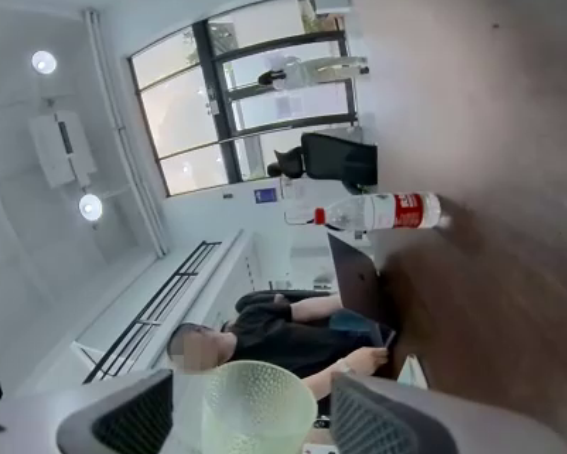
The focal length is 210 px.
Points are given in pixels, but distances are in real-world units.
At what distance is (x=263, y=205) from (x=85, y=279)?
166.08 inches

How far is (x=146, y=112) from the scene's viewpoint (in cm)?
414.5

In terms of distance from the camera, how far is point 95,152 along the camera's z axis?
3737mm

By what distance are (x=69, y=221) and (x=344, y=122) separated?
5743mm

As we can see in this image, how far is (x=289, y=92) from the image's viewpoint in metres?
3.812

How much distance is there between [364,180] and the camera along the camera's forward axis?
1491 mm

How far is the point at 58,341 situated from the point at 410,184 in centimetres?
501.2

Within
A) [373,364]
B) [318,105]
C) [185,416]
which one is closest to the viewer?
[373,364]

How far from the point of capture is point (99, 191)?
3.743 metres

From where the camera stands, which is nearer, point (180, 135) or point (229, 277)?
point (229, 277)

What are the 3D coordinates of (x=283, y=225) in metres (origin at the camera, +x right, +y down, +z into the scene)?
(0.003, -0.031, 4.449)

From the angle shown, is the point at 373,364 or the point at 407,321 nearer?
the point at 407,321

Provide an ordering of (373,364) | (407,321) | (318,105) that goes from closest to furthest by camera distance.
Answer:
(407,321) → (373,364) → (318,105)

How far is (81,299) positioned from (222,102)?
16.428 ft

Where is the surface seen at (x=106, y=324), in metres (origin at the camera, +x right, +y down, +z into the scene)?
(-3.069, 1.602, 2.689)

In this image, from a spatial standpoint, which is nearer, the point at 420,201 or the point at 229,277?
the point at 420,201

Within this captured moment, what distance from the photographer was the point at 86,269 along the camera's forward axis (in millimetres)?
3447

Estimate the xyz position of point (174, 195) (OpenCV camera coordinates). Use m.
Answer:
(-2.525, -0.804, 4.667)

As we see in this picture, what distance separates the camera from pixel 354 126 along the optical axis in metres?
3.810

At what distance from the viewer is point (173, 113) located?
4.125 meters

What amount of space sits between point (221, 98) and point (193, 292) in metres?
3.700

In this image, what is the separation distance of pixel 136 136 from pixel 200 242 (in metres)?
2.868

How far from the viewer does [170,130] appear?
4.280m
